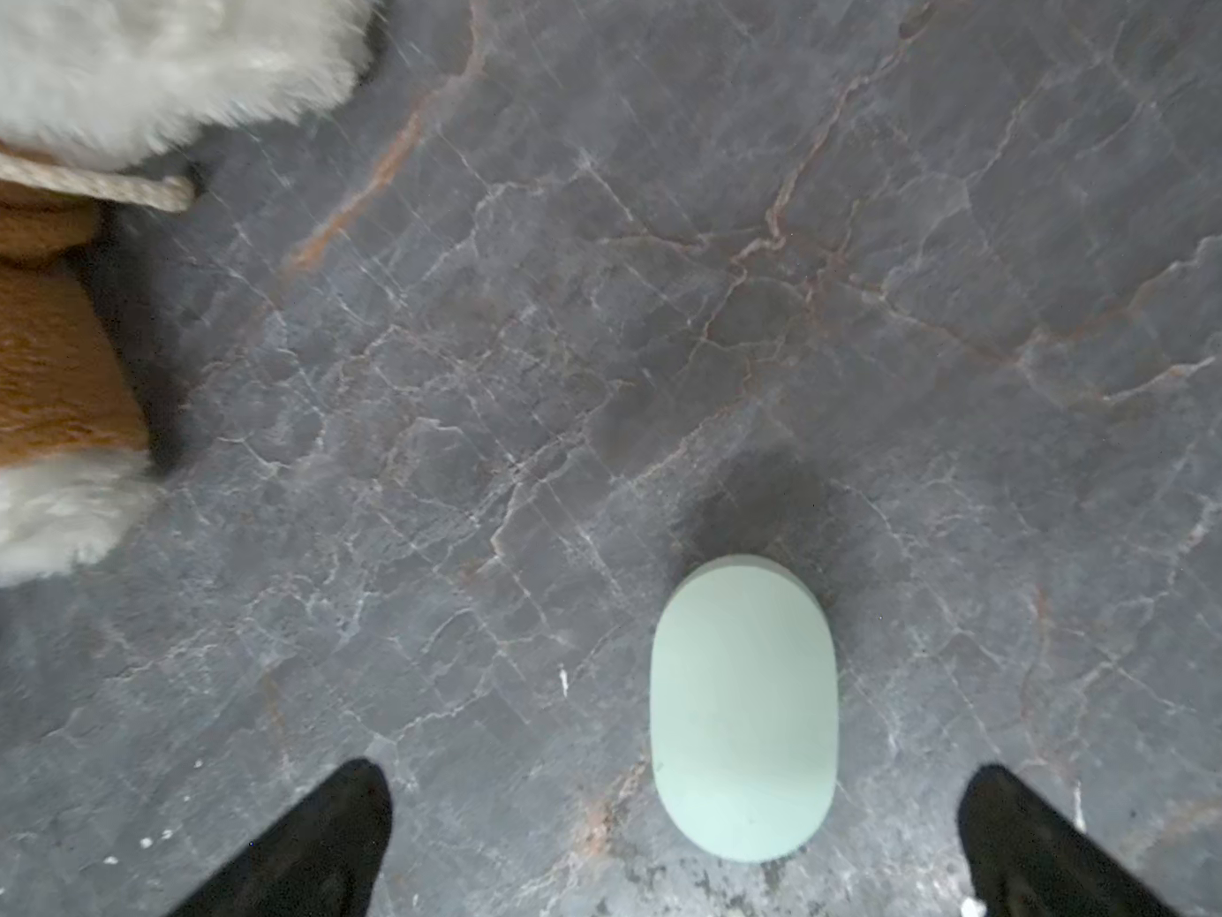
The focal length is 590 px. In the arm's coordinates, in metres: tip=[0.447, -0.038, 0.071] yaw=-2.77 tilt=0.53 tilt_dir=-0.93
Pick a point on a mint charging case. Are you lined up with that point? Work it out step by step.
Mint charging case: at (742, 711)
Where the gripper would land: (697, 709)
Error right in the image ≈ 0.009 m
Error up in the image ≈ 0.000 m
Image right, in the arm's axes = (cos(yaw), sin(yaw)) = (cos(-2.77), sin(-2.77)) = (-0.932, -0.363)
Image up, in the arm's axes = (-sin(yaw), cos(yaw)) = (0.363, -0.932)
Move = error right × image right + error up × image up = 0.009 × (-0.932, -0.363) + 0.000 × (0.363, -0.932) = (-0.008, -0.003) m
Target = tip + move = (0.447, -0.038) + (-0.008, -0.003) = (0.439, -0.041) m
Distance to move = √((-0.008)² + (-0.003)²) = 0.009 m
Lined up (within 0.02 m)? 0.009 < 0.02, so yes
